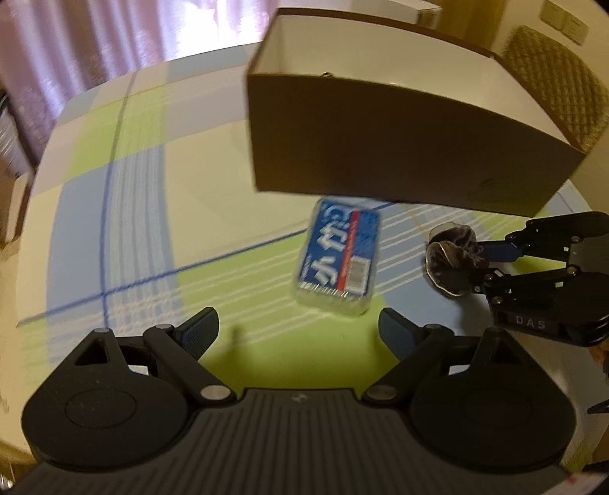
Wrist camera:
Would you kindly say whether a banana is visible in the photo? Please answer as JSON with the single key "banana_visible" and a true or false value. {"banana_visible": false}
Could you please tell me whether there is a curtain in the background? Yes, there is a curtain in the background.
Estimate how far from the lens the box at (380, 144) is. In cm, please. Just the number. 21.1
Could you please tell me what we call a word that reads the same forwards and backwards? It is called a palindrome.
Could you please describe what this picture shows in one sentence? A black gripper faces a small blue and white package on a table with a checked cloth, with an open brown box behind it and another black gripper holding a dark crumpled item on the right.
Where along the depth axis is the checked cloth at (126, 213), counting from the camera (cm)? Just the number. 24.6
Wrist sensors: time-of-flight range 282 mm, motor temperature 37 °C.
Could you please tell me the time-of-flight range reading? The time-of-flight range reading is 282 mm.
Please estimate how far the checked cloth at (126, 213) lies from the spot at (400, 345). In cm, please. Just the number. 26.6
